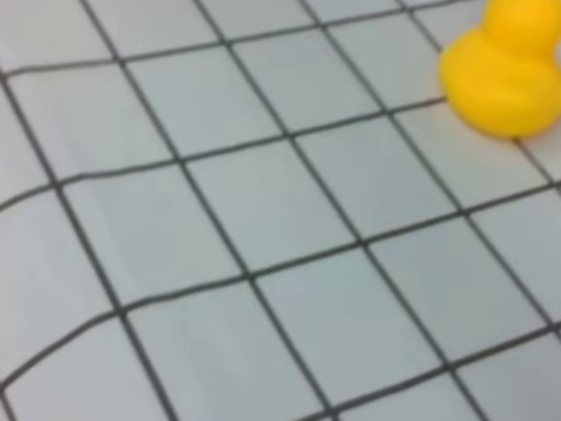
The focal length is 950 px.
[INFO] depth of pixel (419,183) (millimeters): 316
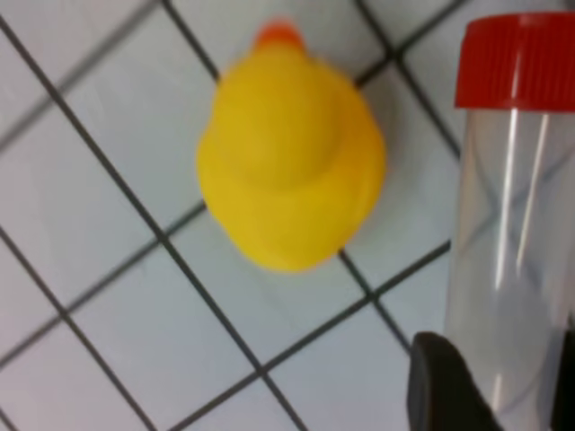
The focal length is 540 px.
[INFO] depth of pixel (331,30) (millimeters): 158
